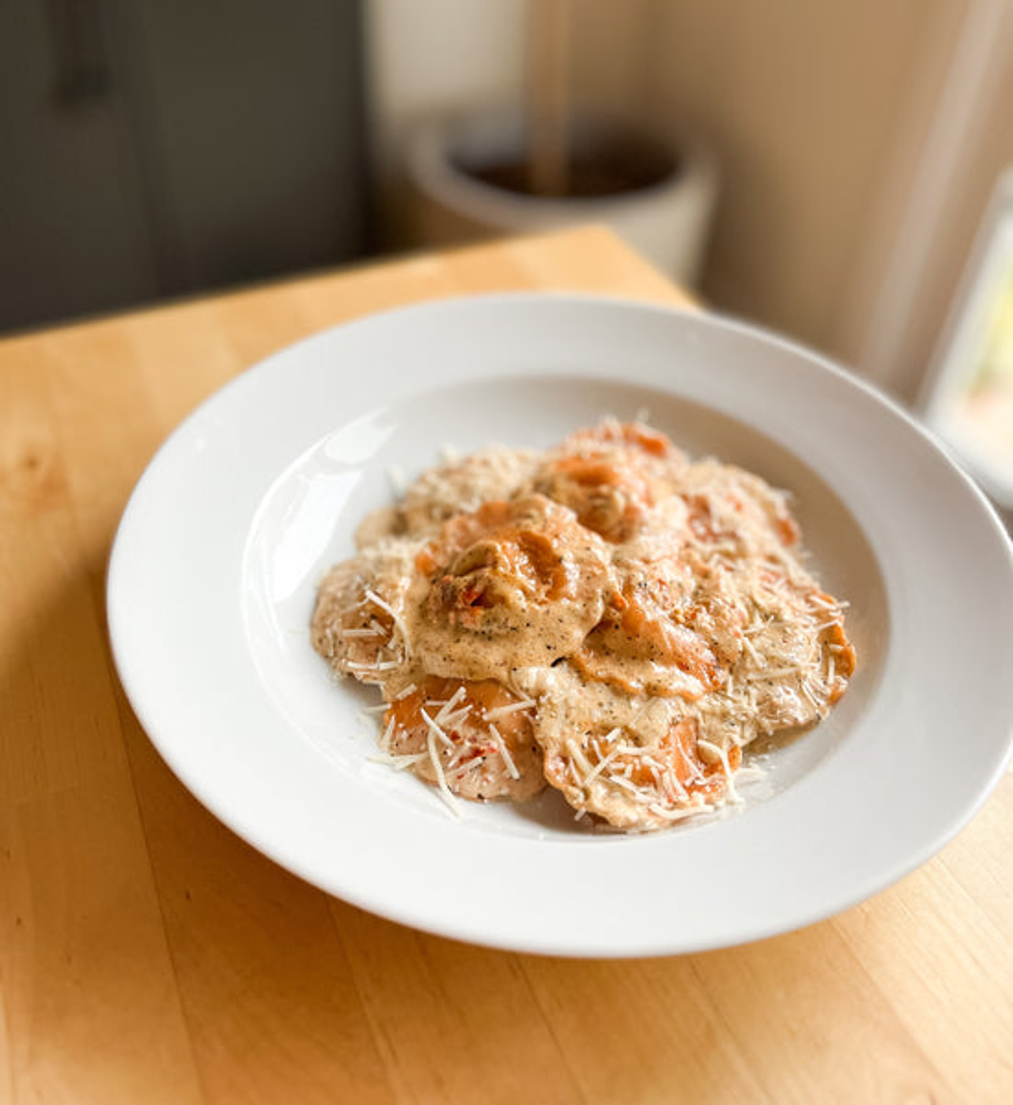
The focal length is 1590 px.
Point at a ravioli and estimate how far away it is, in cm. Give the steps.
Position in the image: (584, 627)
Endpoints: (315, 616), (846, 634)
Size in the image = sqrt((846 - 315)^2 + (634 - 616)^2) = 531 px
Physical size: about 16.5 cm
Distance from the camera = focal length * physical size / size in the image = 1590 * 16.5 / 531 = 49.4 cm
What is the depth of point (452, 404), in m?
0.56
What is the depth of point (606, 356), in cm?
56.8
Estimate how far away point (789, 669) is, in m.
0.49
